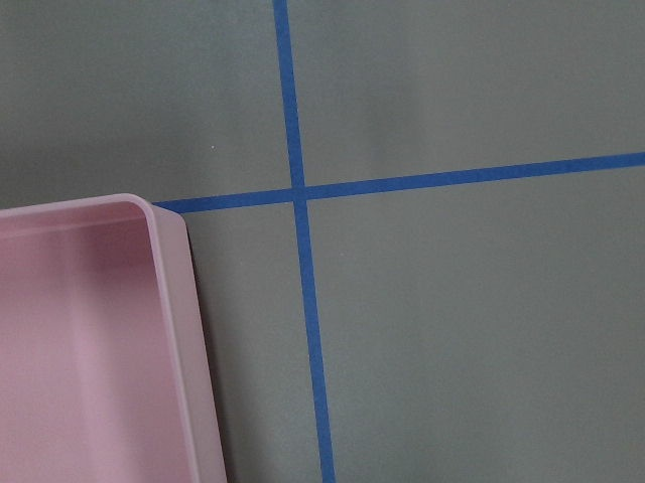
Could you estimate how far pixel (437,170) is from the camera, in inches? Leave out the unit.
14.1

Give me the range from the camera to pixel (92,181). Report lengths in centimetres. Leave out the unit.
34.5

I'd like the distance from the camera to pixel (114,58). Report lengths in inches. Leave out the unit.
13.4

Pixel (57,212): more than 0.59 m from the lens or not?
no

